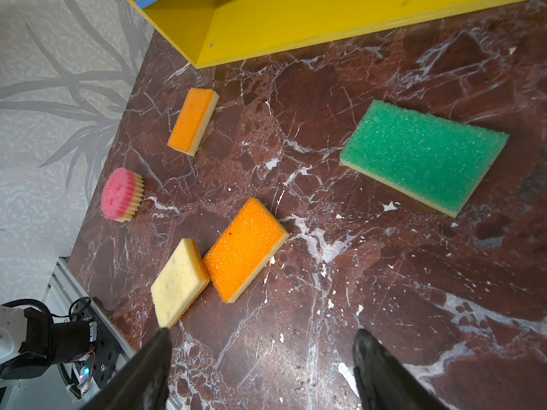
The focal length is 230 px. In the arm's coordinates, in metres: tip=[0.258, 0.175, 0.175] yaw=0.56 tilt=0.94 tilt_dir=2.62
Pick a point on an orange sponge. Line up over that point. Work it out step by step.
Orange sponge: at (255, 235)
Spot straight below the gripper: (353, 312)
Error right in the picture ≈ -0.104 m
Error up in the picture ≈ 0.079 m
Picture right, in the arm's axes = (cos(yaw), sin(yaw)) = (cos(0.56), sin(0.56)) = (0.847, 0.531)
Picture up, in the arm's axes = (-sin(yaw), cos(yaw)) = (-0.531, 0.847)
Move = error right * picture right + error up * picture up = -0.104 * (0.847, 0.531) + 0.079 * (-0.531, 0.847) = (-0.130, 0.012) m
Target = tip + move = (0.258, 0.175) + (-0.130, 0.012) = (0.128, 0.187) m
Distance to move = sqrt((-0.130)^2 + 0.012^2) = 0.131 m
Lined up to begin with (within 0.02 m)? 0.131 >= 0.02, so no
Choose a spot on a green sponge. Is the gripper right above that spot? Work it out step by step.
Green sponge: at (423, 154)
Spot straight below the gripper: (353, 312)
Error right in the picture ≈ 0.081 m
Error up in the picture ≈ 0.129 m
Picture right, in the arm's axes = (cos(yaw), sin(yaw)) = (cos(0.56), sin(0.56)) = (0.847, 0.531)
Picture up, in the arm's axes = (-sin(yaw), cos(yaw)) = (-0.531, 0.847)
Move = error right * picture right + error up * picture up = 0.081 * (0.847, 0.531) + 0.129 * (-0.531, 0.847) = (0.000, 0.152) m
Target = tip + move = (0.258, 0.175) + (0.000, 0.152) = (0.258, 0.327) m
Distance to move = sqrt(0.000^2 + 0.152^2) = 0.152 m
Lined up (within 0.02 m)? 0.152 >= 0.02, so no
